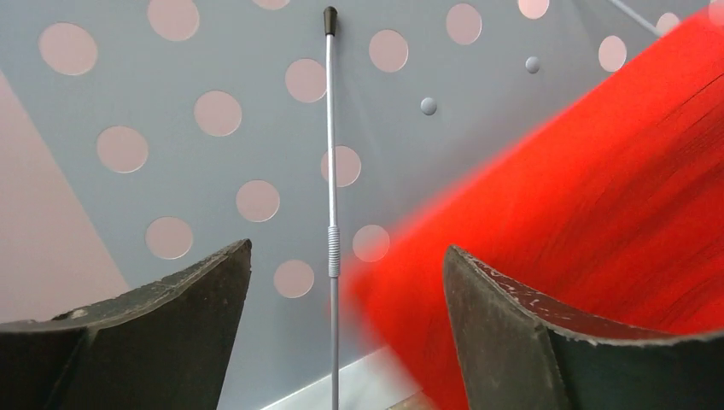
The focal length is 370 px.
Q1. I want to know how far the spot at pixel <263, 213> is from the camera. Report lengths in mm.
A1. 179

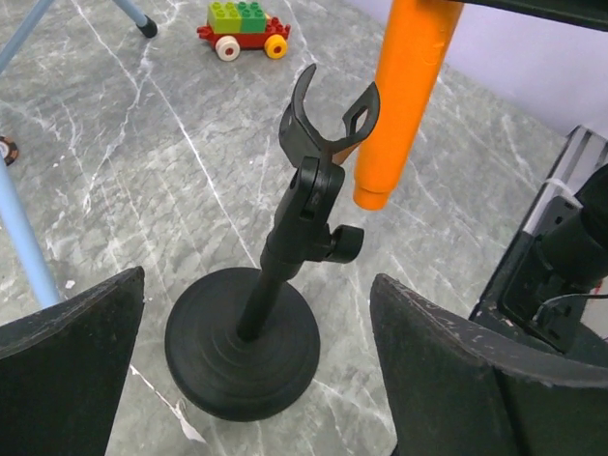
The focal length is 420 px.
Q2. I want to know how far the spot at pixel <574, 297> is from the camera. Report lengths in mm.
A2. 415

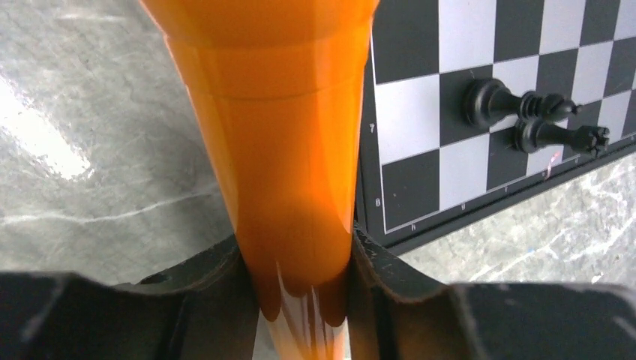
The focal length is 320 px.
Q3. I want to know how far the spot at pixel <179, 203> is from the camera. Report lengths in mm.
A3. 134

